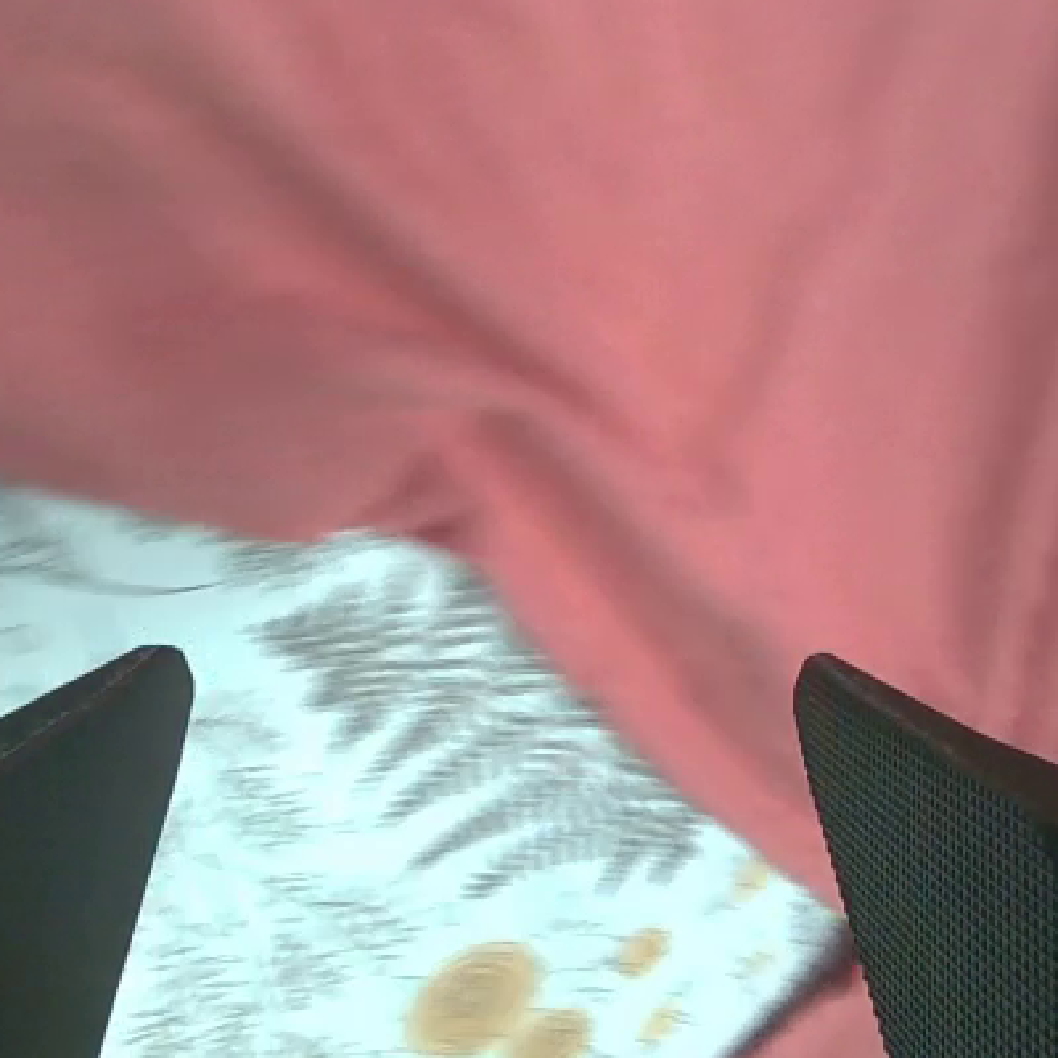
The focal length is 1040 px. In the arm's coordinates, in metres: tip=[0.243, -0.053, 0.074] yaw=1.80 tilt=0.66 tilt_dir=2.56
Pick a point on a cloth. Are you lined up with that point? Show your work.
Cloth: pixel (858, 284)
Going straight down, the gripper lands at: (322, 520)
Gap right in the image ≈ 0.134 m
Gap up in the image ≈ 0.033 m
Image right, in the arm's axes = (cos(yaw), sin(yaw)) = (cos(1.80), sin(1.80)) = (-0.227, 0.974)
Image up, in the arm's axes = (-sin(yaw), cos(yaw)) = (-0.974, -0.227)
Move = gap right × image right + gap up × image up = 0.134 × (-0.227, 0.974) + 0.033 × (-0.974, -0.227) = (-0.063, 0.123) m
New position = tip + move = (0.243, -0.053) + (-0.063, 0.123) = (0.180, 0.070) m
Length of the move = √((-0.063)² + 0.123²) = 0.138 m
Lined up (within 0.02 m)? 0.138 ≥ 0.02, so no
